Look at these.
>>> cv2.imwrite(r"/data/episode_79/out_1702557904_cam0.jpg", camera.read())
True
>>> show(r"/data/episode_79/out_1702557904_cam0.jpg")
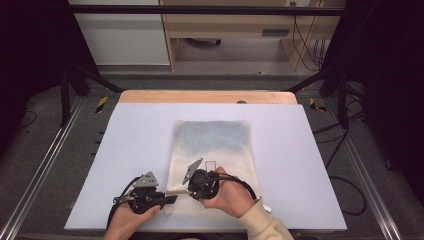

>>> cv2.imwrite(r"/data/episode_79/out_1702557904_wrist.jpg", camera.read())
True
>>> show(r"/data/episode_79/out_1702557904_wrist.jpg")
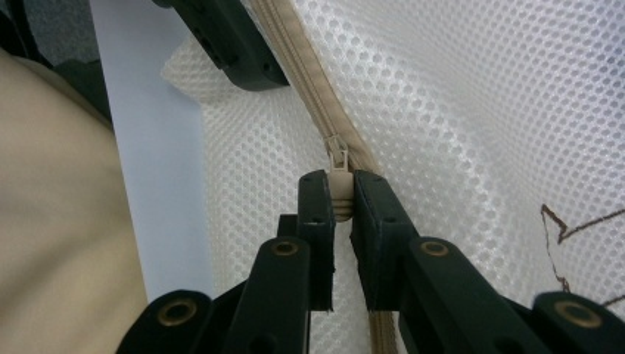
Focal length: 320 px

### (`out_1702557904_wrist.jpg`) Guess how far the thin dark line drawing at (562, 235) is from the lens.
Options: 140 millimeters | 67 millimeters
140 millimeters

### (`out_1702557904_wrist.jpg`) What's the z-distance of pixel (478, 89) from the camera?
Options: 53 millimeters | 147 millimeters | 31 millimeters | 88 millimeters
147 millimeters

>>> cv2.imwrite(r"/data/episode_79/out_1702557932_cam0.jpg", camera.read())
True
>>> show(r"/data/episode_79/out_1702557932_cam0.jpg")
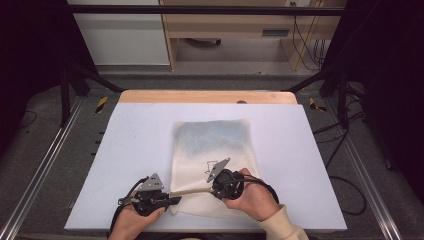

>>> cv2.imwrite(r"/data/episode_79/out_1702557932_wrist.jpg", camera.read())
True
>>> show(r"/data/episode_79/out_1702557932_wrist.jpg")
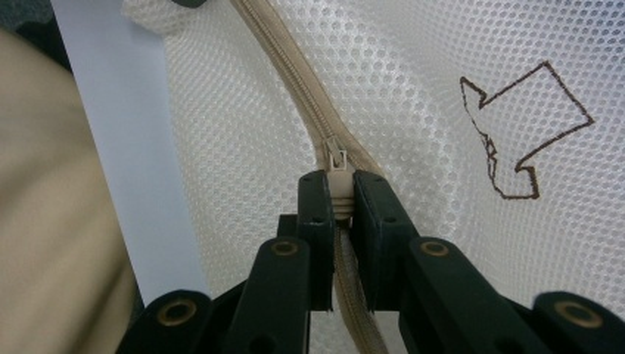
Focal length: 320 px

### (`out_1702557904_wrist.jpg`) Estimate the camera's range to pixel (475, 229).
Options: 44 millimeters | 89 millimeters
89 millimeters

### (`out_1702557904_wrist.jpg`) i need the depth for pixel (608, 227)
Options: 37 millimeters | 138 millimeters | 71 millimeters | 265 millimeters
138 millimeters

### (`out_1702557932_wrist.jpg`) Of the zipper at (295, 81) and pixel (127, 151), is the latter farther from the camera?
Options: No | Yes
Yes

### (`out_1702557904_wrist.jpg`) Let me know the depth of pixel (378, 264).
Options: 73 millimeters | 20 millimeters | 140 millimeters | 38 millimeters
73 millimeters

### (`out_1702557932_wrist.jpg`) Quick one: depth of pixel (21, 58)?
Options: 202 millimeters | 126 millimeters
202 millimeters

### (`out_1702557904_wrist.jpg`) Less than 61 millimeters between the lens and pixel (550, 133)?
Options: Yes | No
No

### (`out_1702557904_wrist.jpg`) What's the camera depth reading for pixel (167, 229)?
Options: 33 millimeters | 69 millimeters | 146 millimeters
146 millimeters

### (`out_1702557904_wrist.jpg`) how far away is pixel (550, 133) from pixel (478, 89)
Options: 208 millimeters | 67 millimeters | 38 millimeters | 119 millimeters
38 millimeters

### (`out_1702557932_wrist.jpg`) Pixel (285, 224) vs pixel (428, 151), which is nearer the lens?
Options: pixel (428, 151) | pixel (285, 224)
pixel (285, 224)

